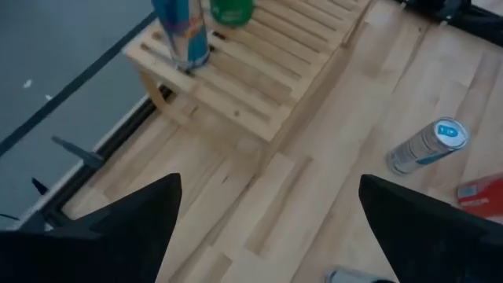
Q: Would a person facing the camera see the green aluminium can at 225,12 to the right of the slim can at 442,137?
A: yes
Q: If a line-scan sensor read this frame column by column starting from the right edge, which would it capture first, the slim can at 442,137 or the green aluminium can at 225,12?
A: the slim can
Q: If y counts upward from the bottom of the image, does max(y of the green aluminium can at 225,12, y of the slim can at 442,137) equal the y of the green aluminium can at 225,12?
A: yes
